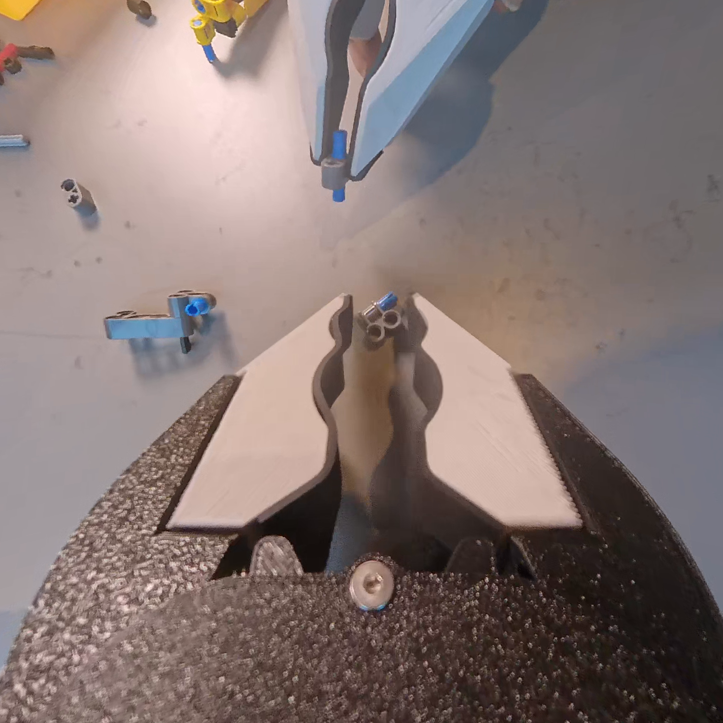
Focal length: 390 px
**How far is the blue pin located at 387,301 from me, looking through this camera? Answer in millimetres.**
151mm or so.

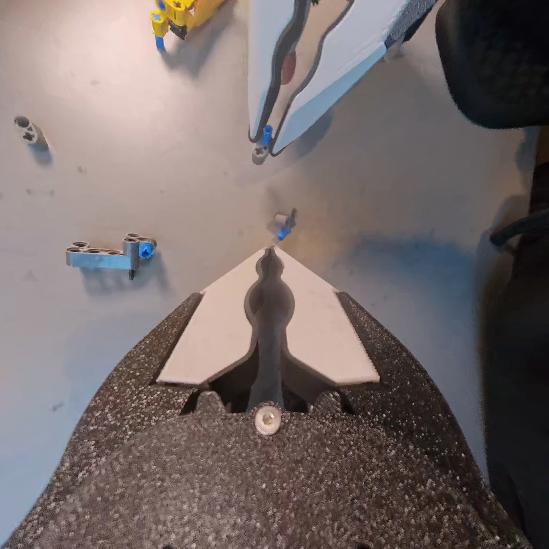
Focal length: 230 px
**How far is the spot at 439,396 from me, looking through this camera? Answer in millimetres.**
61mm or so.

